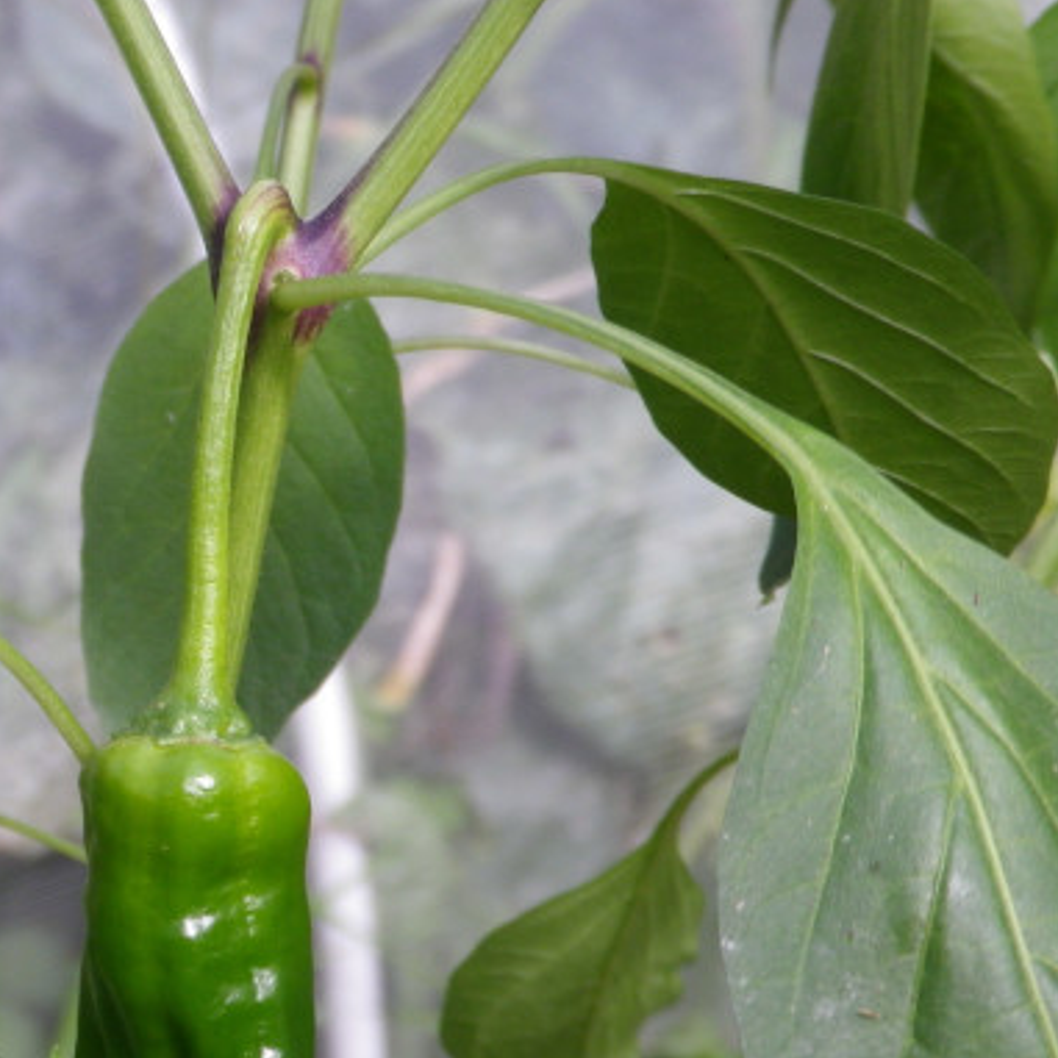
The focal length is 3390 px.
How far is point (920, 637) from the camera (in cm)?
31.3
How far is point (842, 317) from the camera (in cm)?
35.9
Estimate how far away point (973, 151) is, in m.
0.420
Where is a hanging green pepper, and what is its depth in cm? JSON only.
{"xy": [190, 1020], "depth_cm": 33.9}
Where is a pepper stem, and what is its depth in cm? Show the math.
Location: (212, 481)
Opposite edges: (195, 726), (256, 187)
Size in the image = √((256 - 195)² + (726 - 187)²) = 542 px
Physical size ≈ 5.2 cm
Depth = focal length · physical size / size in the image = 3390 · 5.2 / 542 = 32.5 cm
